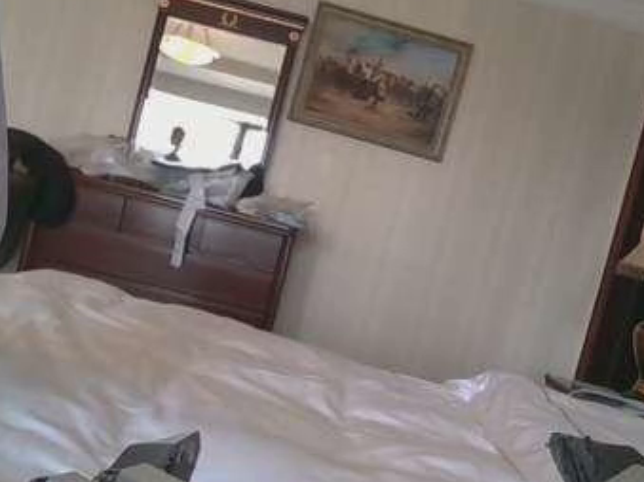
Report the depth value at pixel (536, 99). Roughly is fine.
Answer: roughly 384 centimeters
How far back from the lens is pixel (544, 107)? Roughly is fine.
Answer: roughly 384 centimeters
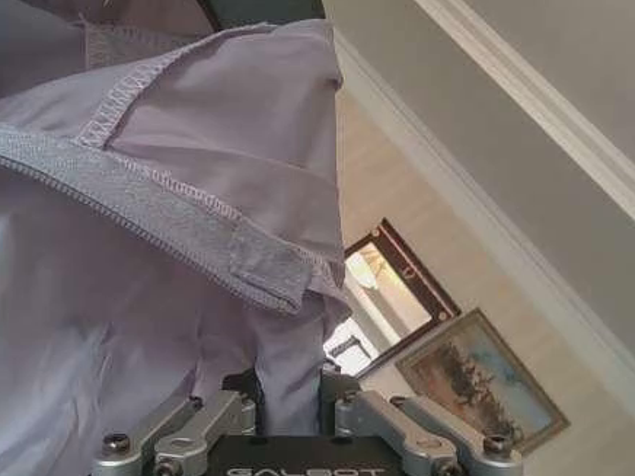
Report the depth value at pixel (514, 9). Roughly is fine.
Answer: roughly 273 centimeters
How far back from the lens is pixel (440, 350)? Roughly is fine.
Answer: roughly 351 centimeters
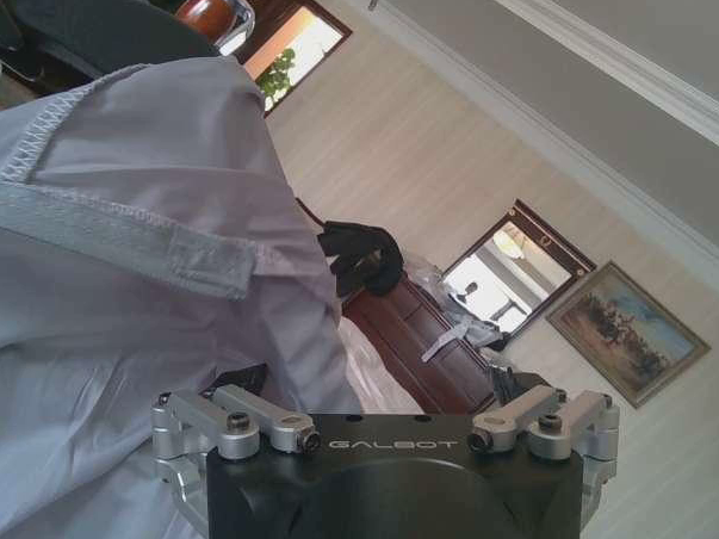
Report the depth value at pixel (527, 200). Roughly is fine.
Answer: roughly 363 centimeters
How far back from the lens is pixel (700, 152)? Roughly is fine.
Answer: roughly 256 centimeters
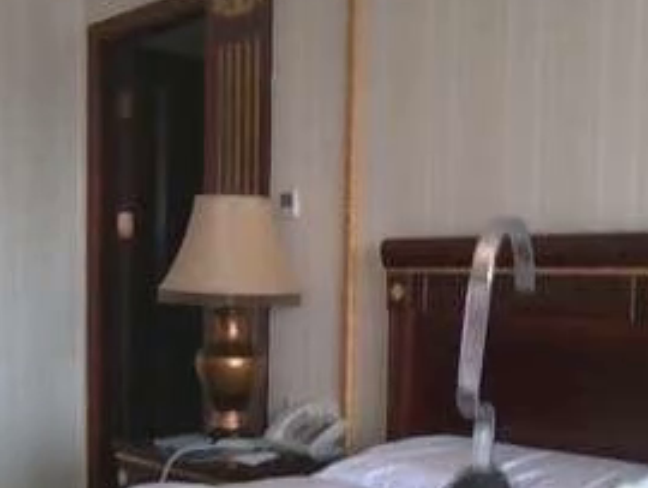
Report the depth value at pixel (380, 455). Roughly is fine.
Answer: roughly 223 centimeters
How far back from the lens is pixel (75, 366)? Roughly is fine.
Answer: roughly 400 centimeters
